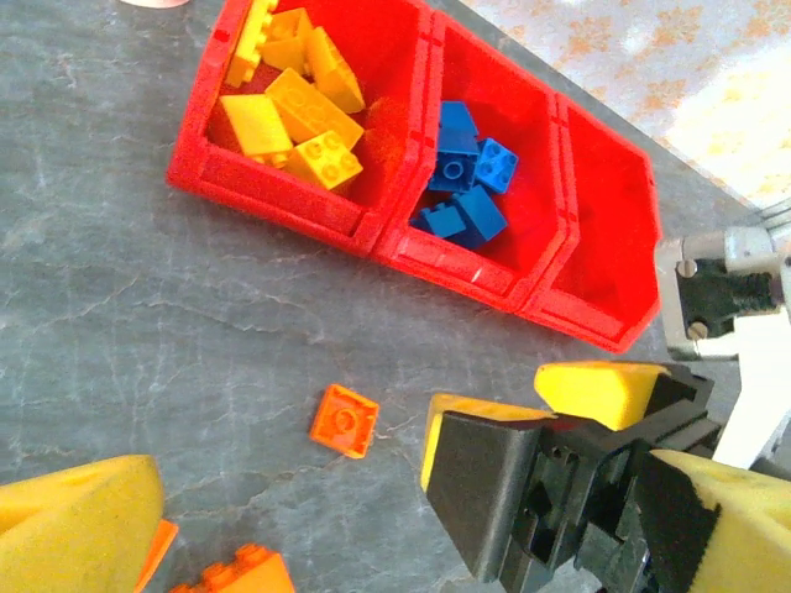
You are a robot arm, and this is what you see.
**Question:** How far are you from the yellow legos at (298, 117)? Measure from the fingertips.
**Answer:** 26.7 centimeters

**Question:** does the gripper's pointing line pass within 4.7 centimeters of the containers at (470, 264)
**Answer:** no

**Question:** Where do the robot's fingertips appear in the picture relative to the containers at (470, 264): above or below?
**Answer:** below

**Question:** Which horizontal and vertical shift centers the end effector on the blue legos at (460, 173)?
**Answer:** 4.5 centimeters to the right, 0.1 centimeters up

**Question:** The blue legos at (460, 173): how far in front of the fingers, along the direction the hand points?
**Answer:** 28.4 centimeters

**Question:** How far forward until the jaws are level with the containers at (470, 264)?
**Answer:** 23.1 centimeters

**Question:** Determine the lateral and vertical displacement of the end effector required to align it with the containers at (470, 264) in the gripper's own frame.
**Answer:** 4.9 centimeters to the right, 4.9 centimeters down

